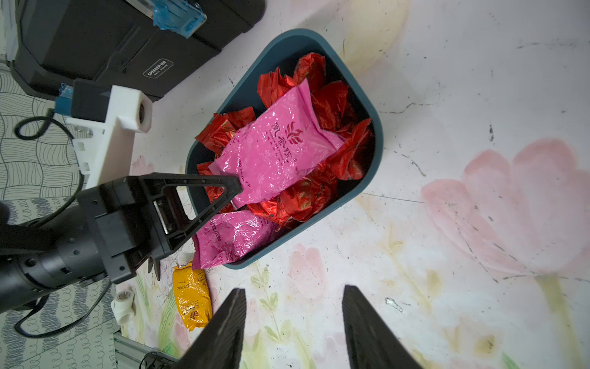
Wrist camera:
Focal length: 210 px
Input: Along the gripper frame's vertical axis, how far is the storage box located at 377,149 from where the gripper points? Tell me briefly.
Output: Shift 36 mm up.
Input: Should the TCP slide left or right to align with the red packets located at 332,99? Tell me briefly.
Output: I'd say right.
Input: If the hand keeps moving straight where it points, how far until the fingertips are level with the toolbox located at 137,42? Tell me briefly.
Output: 251 mm forward.
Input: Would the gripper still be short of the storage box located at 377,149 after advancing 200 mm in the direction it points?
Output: no
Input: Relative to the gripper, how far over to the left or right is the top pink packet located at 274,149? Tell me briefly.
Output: Approximately 16 mm to the left.
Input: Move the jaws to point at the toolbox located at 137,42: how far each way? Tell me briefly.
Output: 204 mm to the left and 118 mm up.
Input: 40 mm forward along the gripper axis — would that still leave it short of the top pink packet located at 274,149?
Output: yes
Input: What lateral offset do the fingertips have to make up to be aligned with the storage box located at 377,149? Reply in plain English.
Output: 64 mm to the right to line up with the storage box located at 377,149.
